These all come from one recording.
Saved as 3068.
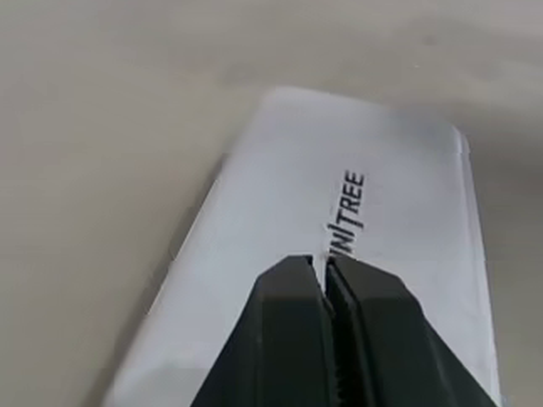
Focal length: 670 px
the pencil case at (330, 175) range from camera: 200 millimetres
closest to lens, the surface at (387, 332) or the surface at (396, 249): the surface at (387, 332)
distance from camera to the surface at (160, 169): 250 millimetres
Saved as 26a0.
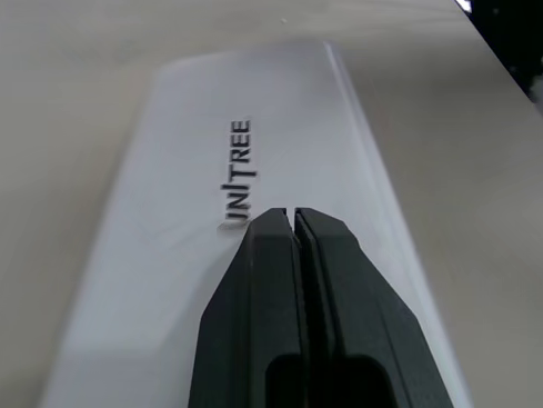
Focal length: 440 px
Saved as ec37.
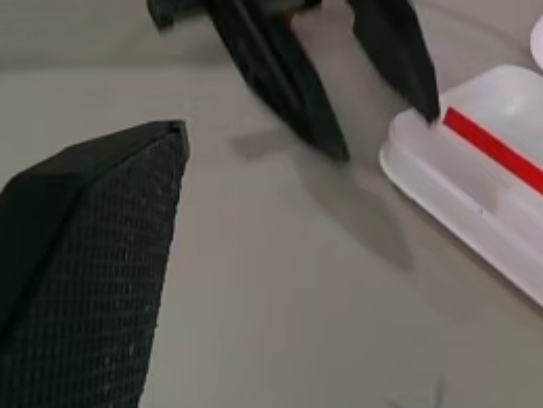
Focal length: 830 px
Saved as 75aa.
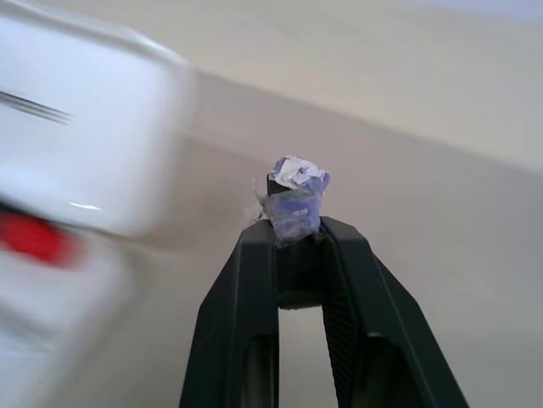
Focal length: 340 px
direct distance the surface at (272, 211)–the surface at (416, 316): 40 millimetres
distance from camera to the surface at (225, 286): 67 millimetres
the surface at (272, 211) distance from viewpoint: 86 millimetres
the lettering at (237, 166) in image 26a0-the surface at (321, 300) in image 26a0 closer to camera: the surface at (321, 300) in image 26a0
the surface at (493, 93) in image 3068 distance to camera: 357 millimetres
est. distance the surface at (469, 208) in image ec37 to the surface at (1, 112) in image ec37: 187 millimetres
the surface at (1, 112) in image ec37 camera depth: 340 millimetres
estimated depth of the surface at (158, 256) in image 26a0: 107 millimetres
